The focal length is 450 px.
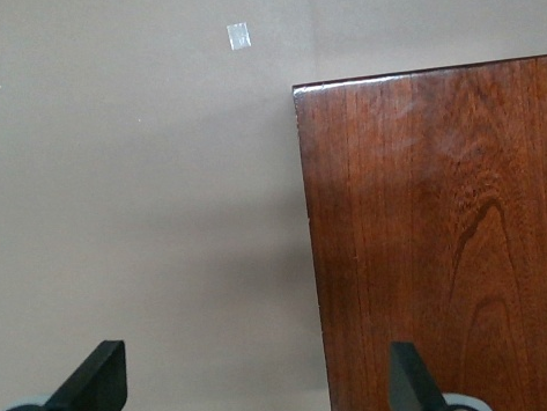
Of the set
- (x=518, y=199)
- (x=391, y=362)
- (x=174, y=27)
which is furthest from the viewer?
(x=174, y=27)

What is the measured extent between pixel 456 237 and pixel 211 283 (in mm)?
349

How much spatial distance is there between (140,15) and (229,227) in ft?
0.949

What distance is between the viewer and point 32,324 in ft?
2.114

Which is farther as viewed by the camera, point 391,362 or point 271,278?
point 271,278

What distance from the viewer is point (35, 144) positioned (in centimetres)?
58.7

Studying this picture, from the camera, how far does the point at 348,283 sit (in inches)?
15.42

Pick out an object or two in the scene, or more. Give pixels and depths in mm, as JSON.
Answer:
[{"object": "box", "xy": [458, 249], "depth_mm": 382}]

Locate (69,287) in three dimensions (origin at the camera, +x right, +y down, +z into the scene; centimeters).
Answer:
(-28.0, 11.3, 63.0)

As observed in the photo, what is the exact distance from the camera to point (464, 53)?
0.541 meters

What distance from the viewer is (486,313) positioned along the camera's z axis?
0.395 metres

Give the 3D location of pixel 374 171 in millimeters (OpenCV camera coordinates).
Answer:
(84, -28, 369)

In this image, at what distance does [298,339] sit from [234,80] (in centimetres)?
36.2

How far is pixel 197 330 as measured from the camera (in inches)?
25.07

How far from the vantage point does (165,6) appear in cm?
54.2

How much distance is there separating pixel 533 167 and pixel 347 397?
0.855 ft

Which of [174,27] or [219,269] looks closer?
[174,27]

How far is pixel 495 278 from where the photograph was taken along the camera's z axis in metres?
0.387
